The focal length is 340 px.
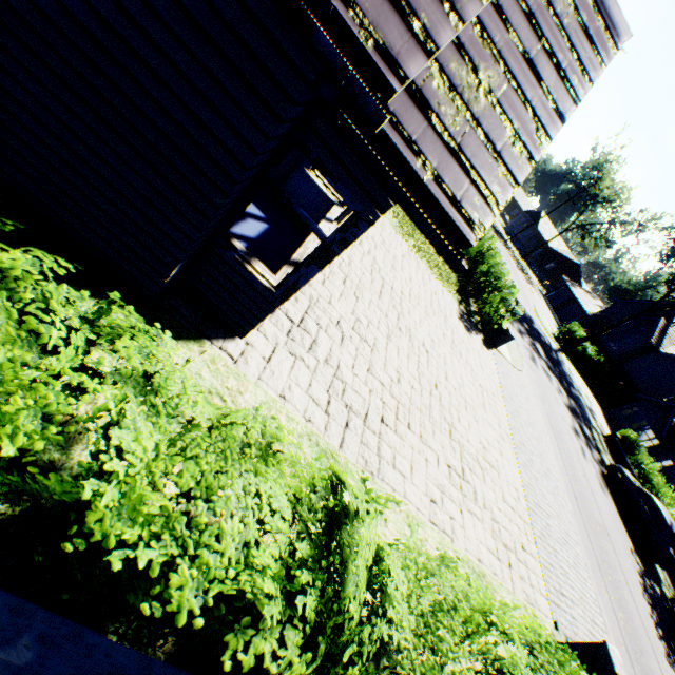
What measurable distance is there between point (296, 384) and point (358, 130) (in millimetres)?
3603

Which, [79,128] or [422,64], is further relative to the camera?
[79,128]

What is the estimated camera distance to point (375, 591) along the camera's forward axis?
274 cm

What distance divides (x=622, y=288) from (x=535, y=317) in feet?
174

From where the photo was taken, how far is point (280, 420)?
4668 mm

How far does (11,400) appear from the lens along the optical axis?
4.83 ft

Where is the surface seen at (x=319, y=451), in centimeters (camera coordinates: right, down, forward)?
(-27, 166, 489)

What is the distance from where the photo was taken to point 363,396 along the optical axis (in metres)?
6.32

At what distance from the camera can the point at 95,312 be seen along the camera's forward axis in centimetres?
202

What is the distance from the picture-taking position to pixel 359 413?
5.97 m

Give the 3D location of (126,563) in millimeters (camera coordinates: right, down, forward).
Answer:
(-989, 1058, 1579)

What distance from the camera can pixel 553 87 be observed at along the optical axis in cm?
325

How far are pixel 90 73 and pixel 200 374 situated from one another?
2981 mm

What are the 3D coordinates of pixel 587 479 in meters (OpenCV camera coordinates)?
(11.46, 6.49, 15.45)

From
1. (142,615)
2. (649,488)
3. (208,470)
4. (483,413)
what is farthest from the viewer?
(649,488)

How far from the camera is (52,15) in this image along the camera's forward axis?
257 cm

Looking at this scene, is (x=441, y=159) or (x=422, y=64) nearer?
(x=422, y=64)

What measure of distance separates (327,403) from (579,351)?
3814 centimetres

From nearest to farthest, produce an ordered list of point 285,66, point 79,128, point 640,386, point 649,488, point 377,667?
point 285,66 → point 79,128 → point 377,667 → point 649,488 → point 640,386

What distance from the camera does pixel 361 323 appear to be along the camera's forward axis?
7609 millimetres

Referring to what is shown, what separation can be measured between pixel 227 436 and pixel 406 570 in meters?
1.80

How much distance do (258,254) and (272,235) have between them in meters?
0.84

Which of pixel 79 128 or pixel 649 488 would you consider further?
pixel 649 488
